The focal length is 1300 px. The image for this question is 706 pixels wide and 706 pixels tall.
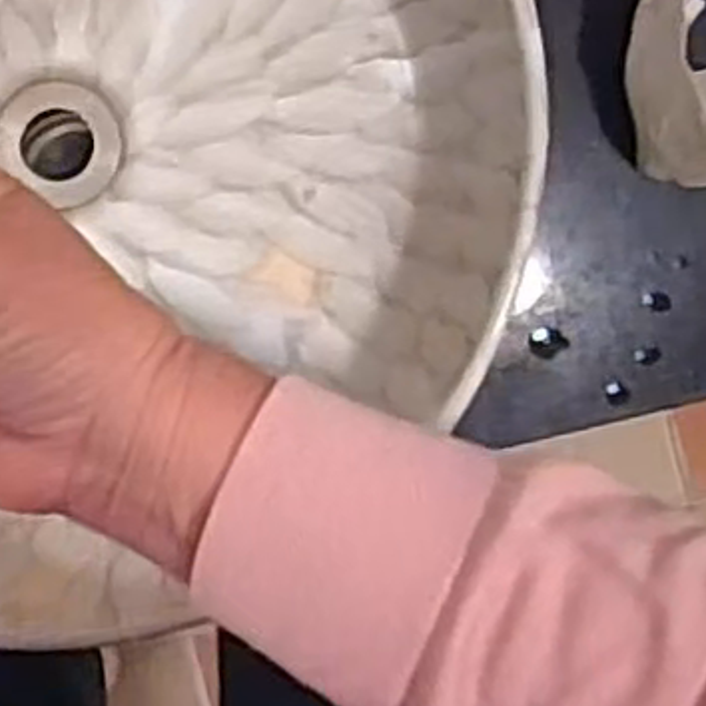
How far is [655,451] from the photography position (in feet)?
4.232

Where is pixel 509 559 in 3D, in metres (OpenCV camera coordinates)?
(0.034, 0.045, 0.306)

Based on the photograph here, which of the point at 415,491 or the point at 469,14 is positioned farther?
the point at 469,14

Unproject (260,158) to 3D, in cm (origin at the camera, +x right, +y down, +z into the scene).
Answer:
(-4.2, -8.9, 59.4)

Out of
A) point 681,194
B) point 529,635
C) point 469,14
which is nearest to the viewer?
point 529,635

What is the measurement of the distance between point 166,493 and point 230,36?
32.2cm

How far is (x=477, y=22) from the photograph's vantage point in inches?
20.85

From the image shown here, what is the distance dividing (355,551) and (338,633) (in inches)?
0.88

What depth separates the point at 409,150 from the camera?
23.14 inches

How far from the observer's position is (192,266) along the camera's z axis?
0.596m

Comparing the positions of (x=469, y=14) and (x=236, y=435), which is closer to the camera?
(x=236, y=435)

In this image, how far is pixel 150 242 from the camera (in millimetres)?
593

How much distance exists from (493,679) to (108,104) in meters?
0.367

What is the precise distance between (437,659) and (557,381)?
15.08 inches

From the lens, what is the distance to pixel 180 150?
1.959ft

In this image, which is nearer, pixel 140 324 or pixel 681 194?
pixel 140 324

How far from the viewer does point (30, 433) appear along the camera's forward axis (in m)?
0.319

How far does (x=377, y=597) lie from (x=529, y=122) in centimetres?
25.4

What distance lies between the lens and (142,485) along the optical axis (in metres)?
0.321

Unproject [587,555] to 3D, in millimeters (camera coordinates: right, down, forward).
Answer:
(51, 44, 309)

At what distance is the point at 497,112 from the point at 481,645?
276mm

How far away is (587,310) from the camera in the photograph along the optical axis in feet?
2.207

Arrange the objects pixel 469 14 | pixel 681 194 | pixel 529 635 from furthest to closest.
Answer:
pixel 681 194 > pixel 469 14 > pixel 529 635
